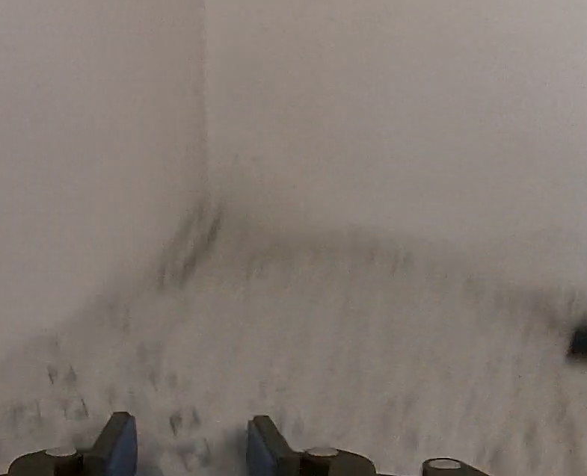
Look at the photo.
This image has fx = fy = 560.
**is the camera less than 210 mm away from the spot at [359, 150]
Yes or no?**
no

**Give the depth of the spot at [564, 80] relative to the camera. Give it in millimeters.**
Its depth is about 310 mm.

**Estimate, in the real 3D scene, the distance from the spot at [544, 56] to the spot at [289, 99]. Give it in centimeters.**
I get 16.8 cm.

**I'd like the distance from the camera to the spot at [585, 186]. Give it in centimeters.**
The spot at [585, 186] sits about 32.9 cm away.

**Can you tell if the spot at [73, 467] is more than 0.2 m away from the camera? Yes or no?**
no

